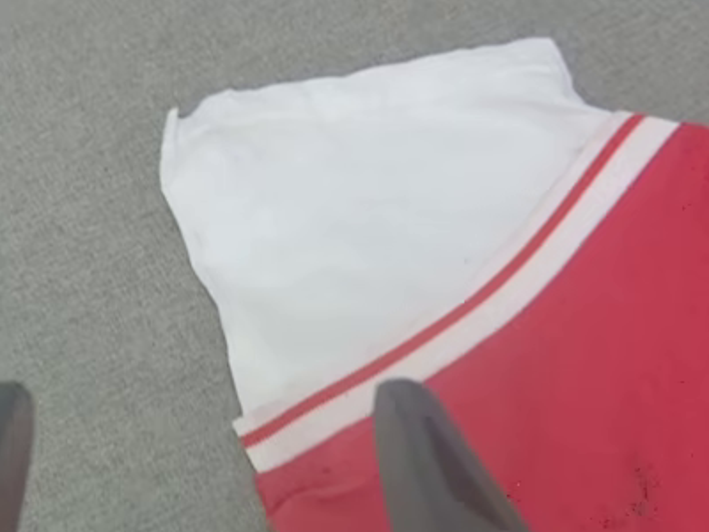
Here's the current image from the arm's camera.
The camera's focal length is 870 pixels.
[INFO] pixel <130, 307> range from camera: 278 millimetres
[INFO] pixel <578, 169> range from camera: 299 millimetres
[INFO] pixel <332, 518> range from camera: 239 millimetres
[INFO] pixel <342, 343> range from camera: 269 millimetres
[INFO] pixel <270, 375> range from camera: 264 millimetres
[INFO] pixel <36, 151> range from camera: 314 millimetres
